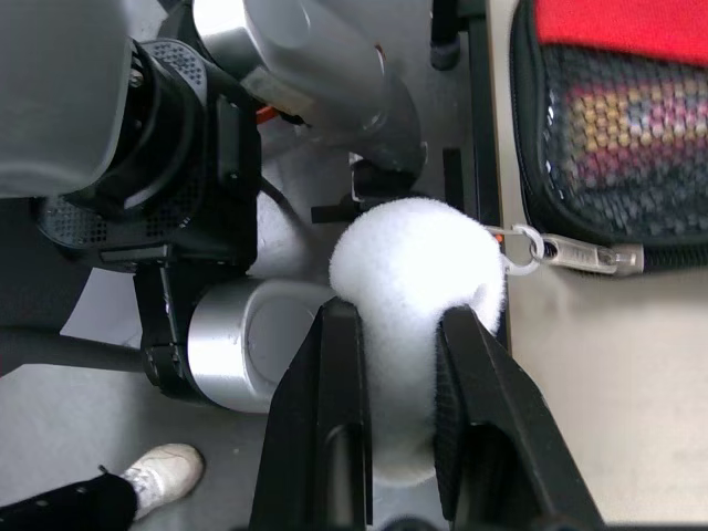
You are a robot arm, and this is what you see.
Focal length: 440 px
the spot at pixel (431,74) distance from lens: 0.945 m
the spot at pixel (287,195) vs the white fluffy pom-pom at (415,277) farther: The spot at pixel (287,195)
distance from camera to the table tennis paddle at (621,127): 0.158 m
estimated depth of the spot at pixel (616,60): 0.162 m
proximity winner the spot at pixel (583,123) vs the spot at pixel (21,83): The spot at pixel (21,83)
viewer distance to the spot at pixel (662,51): 0.157 m
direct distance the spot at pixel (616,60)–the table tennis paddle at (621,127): 0.027 m
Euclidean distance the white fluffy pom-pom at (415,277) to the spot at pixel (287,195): 0.881 m
